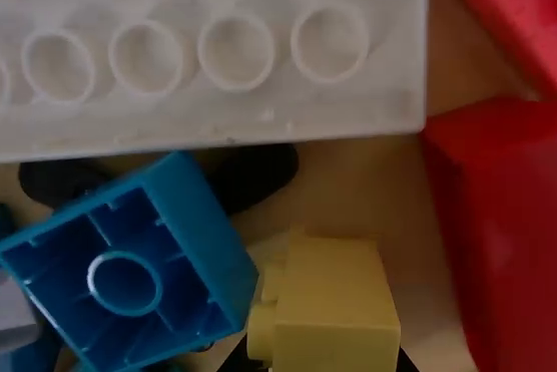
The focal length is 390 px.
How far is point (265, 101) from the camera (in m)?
0.068
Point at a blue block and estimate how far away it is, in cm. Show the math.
Position in the image: (140, 271)
Opposite edges: (90, 195), (174, 355)
Apparent span = √((174 − 90)² + (355 − 195)²) = 181 px
Physical span ≈ 3.2 cm
Distance from the camera = focal length × physical span / apparent span = 390 × 3.2 / 181 = 6.9 cm
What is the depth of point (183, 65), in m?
0.066
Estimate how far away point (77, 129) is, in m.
0.071
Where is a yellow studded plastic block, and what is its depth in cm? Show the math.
Position in the image: (323, 321)
Opposite edges: (248, 338), (399, 338)
Apparent span = 399 − 248 = 151 px
Physical span ≈ 2.4 cm
Distance from the camera = focal length × physical span / apparent span = 390 × 2.4 / 151 = 6.2 cm
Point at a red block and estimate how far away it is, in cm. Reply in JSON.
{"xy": [523, 172], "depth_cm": 5.7}
